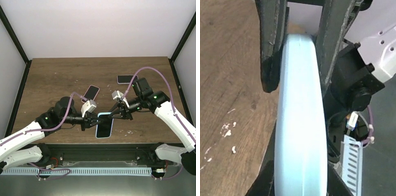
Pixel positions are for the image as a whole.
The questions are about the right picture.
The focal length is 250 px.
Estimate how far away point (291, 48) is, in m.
0.09
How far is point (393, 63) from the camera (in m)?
0.36
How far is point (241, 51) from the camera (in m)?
0.50
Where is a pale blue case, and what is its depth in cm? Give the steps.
Pixel: (299, 139)
Opposite edges: (275, 134), (325, 134)
Apparent span = 325 - 275 = 50 px
Actual span ≈ 1.3 cm
Depth = focal length × actual span / apparent span = 250 × 1.3 / 50 = 6.5 cm
